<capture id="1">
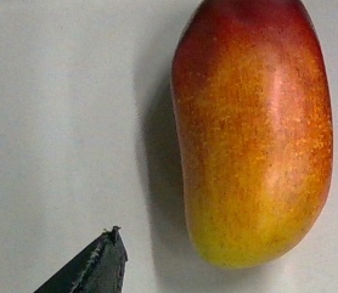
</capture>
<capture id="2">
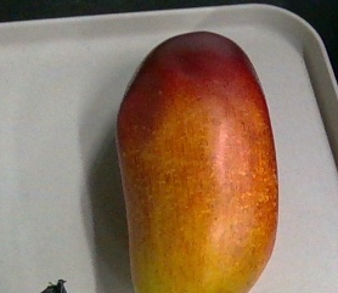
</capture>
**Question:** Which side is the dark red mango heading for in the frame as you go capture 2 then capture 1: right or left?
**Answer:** right

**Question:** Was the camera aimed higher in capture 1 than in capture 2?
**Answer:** no

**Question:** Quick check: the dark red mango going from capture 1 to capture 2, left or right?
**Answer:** left

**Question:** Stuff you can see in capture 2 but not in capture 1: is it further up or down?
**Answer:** up

